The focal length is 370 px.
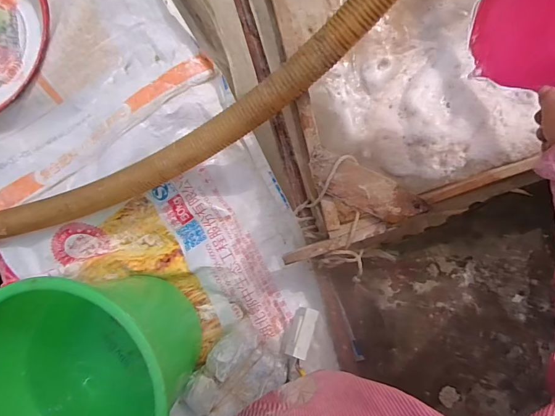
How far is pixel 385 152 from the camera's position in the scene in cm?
69.2

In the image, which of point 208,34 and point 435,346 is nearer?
point 435,346

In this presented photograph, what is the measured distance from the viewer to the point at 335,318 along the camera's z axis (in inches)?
25.97

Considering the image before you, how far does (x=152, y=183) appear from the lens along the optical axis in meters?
0.637

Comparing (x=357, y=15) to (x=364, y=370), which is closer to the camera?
(x=357, y=15)

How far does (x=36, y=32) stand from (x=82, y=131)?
0.222 metres

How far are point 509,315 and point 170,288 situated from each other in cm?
61.0

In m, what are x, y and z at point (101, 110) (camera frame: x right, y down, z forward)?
(-0.345, -0.188, 0.724)

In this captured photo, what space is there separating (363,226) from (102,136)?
1.704 ft

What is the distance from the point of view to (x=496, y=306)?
62.7 centimetres

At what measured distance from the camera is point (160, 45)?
0.714m

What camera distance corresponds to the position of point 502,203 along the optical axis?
0.766 m

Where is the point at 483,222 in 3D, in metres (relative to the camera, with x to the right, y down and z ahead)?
(0.408, 0.033, 0.744)

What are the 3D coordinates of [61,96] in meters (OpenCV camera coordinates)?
(-0.420, -0.214, 0.721)

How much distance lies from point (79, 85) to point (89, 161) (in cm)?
15.1

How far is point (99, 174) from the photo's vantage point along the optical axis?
0.698m

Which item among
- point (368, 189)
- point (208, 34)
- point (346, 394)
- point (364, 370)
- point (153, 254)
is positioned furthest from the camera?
point (208, 34)

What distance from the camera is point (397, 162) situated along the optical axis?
68.8 cm

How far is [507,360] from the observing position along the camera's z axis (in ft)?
2.055

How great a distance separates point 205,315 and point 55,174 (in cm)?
41.1

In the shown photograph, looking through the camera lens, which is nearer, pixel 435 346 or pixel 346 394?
pixel 346 394

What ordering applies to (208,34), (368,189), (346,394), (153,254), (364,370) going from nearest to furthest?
(346,394) → (368,189) → (364,370) → (153,254) → (208,34)

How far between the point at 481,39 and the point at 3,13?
2.862 ft
